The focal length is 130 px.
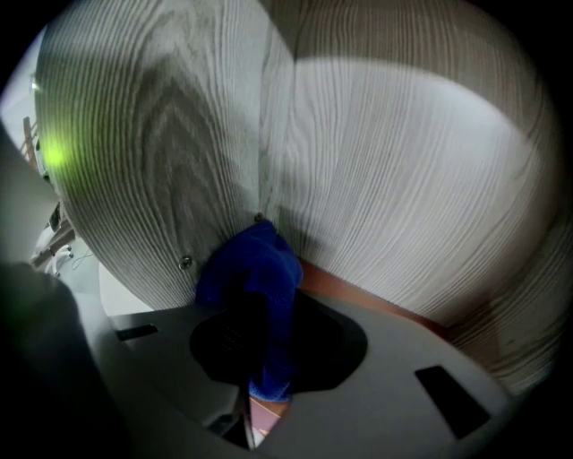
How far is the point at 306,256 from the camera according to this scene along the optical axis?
147 millimetres

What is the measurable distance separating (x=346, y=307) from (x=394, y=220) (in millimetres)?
68

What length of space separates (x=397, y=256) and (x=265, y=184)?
12.2 cm

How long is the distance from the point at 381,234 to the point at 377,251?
0.016 meters

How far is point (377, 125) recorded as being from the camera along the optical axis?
0.202 ft

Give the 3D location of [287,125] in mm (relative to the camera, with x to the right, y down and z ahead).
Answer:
(1, -79, 92)

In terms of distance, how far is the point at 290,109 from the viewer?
3.30 inches

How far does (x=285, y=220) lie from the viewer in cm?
13.8

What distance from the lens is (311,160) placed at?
9.7 cm

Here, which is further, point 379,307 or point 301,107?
point 379,307

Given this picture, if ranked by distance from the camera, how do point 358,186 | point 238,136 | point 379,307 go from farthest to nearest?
1. point 379,307
2. point 358,186
3. point 238,136

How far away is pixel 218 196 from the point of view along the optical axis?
0.238 feet

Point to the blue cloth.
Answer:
[252,264]

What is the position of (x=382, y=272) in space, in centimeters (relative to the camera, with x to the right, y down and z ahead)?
(8.7, 4.1, 10.3)

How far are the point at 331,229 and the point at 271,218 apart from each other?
57 millimetres

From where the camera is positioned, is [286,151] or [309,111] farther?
[286,151]

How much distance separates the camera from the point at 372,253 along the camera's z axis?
0.335ft

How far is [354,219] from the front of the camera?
0.099 metres
